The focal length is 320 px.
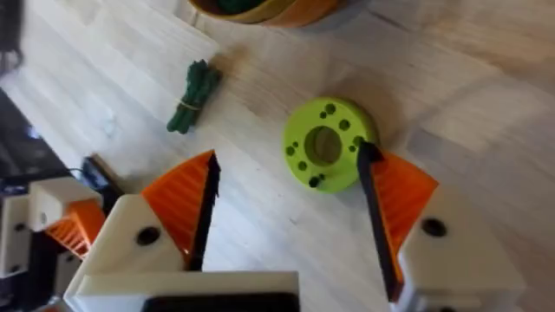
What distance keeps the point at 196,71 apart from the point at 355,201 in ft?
0.739

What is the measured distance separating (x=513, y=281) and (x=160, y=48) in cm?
45.1

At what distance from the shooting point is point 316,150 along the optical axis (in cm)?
31.8

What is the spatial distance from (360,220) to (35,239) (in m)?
0.293

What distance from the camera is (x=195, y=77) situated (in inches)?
14.27

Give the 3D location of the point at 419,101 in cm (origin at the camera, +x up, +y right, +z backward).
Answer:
(4.2, 11.6, -26.8)

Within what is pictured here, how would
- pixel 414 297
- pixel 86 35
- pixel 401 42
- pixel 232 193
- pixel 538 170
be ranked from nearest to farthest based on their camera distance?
pixel 414 297
pixel 538 170
pixel 401 42
pixel 232 193
pixel 86 35

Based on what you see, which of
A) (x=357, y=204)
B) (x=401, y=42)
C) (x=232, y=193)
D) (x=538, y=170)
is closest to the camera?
(x=538, y=170)

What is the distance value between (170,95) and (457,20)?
0.343 meters

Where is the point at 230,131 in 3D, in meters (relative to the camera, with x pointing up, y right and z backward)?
(0.024, -0.061, -0.380)

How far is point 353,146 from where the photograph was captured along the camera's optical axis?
0.283 m

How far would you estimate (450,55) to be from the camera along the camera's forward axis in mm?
252

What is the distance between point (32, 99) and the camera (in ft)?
2.178

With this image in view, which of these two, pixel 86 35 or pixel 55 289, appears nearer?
pixel 55 289

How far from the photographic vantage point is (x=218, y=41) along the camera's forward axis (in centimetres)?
37.7

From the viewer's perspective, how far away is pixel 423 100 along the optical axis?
266 millimetres

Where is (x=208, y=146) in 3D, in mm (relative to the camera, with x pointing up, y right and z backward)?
(7, -92, -401)

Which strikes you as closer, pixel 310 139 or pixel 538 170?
pixel 538 170

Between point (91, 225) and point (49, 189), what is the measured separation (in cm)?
5.0

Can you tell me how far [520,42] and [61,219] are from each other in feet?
1.203

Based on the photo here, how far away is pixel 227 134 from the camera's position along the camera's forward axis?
38.3cm

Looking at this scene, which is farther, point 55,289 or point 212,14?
point 55,289

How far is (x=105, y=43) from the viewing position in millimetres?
504
